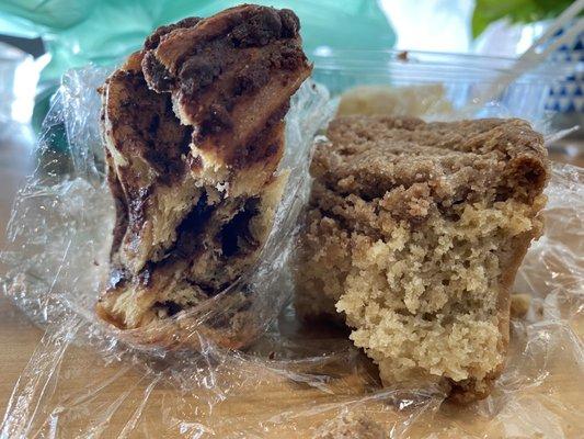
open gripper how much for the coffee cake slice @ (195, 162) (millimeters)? 53 millimeters
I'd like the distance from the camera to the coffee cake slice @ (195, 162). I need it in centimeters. 24.3 centimeters
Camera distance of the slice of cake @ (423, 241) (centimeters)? 25.1 centimeters
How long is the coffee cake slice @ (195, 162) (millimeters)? 98 millimeters
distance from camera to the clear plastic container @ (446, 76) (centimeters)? 44.1 centimeters
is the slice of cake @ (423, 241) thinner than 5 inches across yes
